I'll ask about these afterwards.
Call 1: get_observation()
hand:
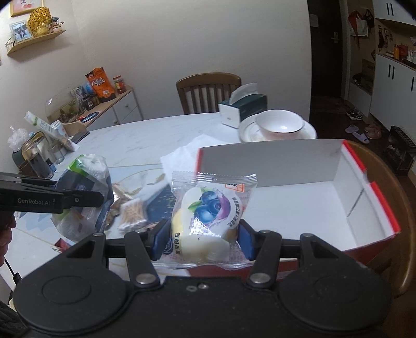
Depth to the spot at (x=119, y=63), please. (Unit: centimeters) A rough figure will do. 114 centimeters
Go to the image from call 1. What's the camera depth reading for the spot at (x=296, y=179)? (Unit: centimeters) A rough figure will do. 36 centimeters
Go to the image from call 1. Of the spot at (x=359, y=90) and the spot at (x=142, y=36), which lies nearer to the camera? the spot at (x=142, y=36)
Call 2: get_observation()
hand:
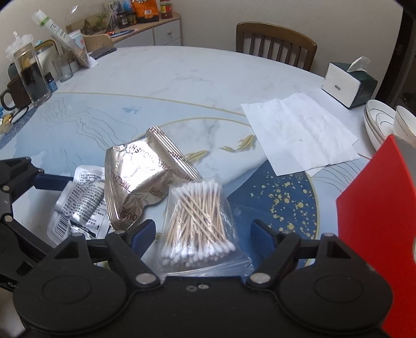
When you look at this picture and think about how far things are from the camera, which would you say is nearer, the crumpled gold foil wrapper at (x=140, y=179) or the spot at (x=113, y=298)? the spot at (x=113, y=298)
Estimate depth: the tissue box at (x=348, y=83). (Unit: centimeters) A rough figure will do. 27 centimeters
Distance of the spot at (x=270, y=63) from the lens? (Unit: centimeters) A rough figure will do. 41 centimeters
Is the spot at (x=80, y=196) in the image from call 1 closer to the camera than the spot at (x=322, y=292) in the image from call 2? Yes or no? no
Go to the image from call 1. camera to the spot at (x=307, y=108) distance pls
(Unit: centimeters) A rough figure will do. 118 centimeters
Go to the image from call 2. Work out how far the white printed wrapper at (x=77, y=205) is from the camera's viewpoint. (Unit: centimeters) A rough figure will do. 16 centimeters
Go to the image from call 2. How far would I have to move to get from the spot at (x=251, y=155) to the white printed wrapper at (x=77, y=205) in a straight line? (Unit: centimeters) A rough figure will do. 20 centimeters
